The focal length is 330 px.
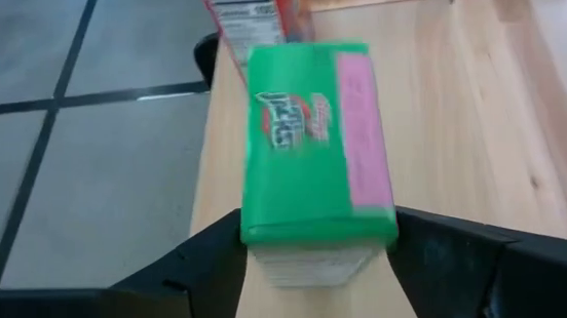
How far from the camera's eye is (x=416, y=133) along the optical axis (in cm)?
22.8

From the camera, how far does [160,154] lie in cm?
150.8

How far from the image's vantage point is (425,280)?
79mm

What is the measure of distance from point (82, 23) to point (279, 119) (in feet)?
8.490

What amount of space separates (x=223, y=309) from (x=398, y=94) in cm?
21.2

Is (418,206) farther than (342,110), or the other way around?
(418,206)

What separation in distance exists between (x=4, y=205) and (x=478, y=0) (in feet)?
6.506

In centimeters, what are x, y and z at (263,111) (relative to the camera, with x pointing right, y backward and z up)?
(-0.6, -10.6, 1.5)

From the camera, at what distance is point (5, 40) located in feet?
7.413

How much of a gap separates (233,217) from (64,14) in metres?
2.794

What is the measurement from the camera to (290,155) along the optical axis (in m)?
0.100

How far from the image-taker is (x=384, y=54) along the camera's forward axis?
0.871 feet

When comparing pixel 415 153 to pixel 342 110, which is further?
pixel 415 153

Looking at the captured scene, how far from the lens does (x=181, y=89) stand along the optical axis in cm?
166.9

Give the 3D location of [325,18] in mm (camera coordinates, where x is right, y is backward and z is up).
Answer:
(37, -299, 125)

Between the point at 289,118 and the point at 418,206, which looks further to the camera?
the point at 418,206

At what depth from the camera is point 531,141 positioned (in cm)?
35.8

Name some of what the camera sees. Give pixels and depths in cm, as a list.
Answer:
- shelf board (445, 100): 23.5 cm
- red box (255, 7): 18.2 cm
- green box (310, 141): 10.1 cm
